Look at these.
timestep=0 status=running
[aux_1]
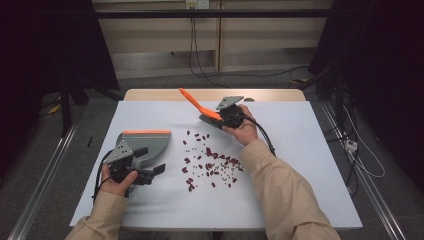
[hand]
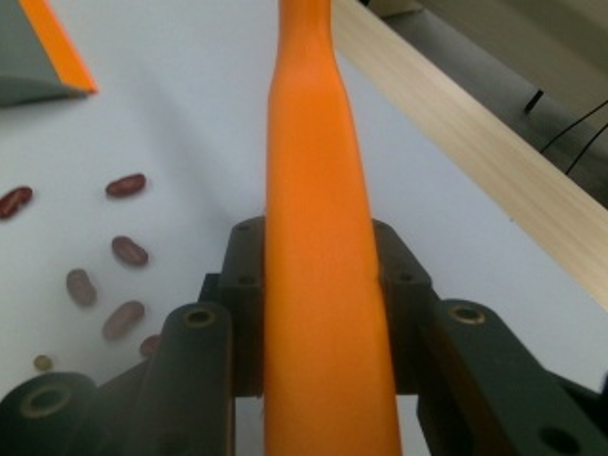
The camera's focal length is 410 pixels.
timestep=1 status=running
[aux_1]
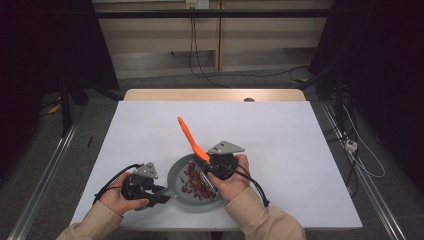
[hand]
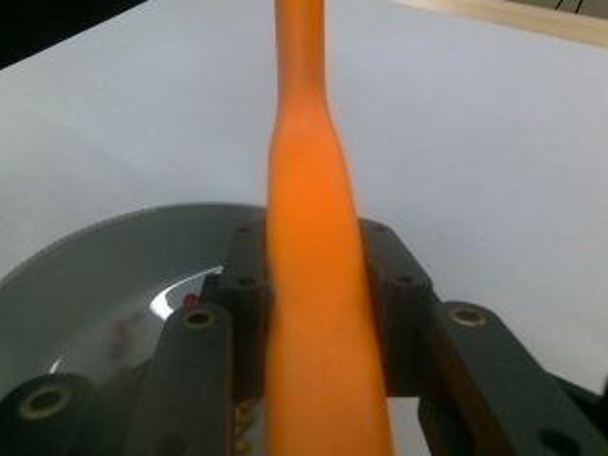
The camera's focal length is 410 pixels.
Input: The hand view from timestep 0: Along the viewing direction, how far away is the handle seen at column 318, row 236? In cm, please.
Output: About 8.1 centimeters.
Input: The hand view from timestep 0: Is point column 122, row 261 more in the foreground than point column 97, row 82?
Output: Yes.
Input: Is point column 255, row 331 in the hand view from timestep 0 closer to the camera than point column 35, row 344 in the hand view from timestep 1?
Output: Yes.
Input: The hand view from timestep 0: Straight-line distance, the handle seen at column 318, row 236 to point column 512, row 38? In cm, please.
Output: About 134.9 centimeters.
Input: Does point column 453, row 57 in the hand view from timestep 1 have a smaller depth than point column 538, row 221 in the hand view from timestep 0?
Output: No.
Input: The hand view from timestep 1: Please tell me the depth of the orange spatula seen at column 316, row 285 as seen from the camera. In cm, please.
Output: About 8.5 centimeters.
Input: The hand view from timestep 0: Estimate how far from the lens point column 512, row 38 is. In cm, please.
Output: About 118.4 centimeters.
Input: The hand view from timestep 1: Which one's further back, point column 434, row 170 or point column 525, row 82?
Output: Point column 525, row 82.
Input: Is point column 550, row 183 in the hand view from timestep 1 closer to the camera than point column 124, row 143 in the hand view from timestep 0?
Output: No.
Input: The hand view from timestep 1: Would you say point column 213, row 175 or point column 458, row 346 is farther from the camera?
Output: Point column 213, row 175.
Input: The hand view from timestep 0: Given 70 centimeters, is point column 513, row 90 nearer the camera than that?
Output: No.
